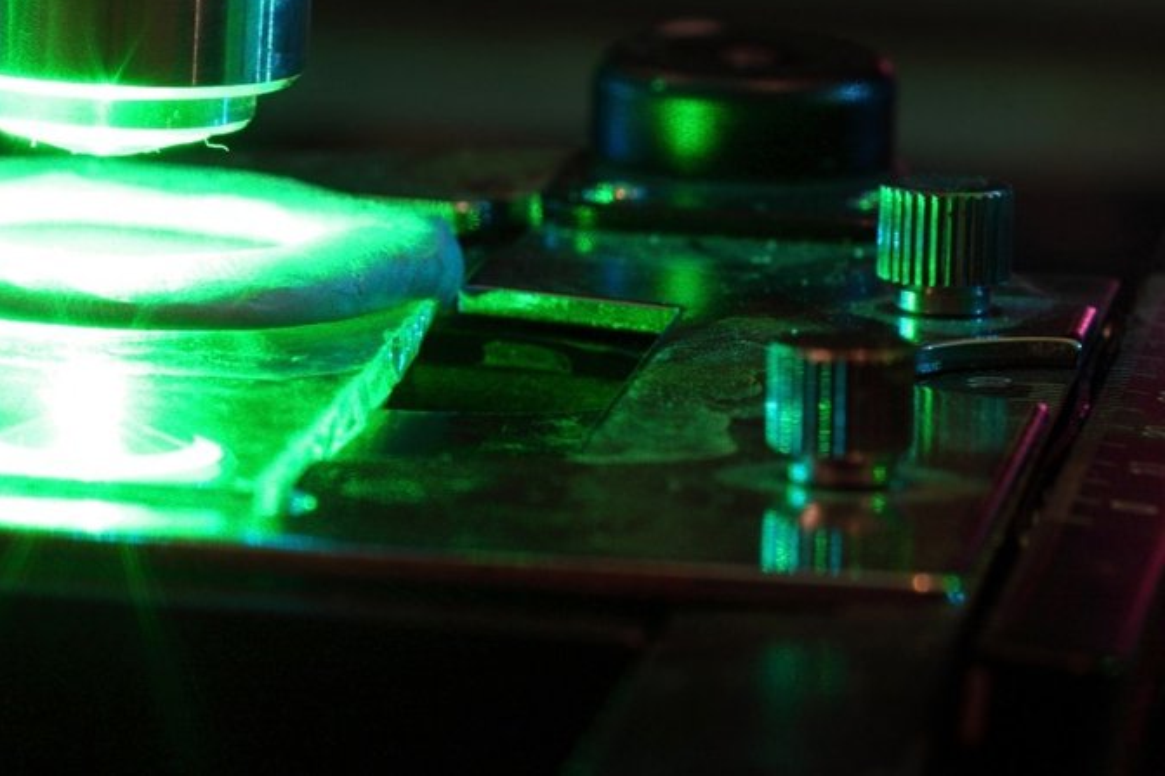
the round metal knob at (743, 105) length:
0.7 in
the round metal knob at (743, 105) observed depth:
14.8 in
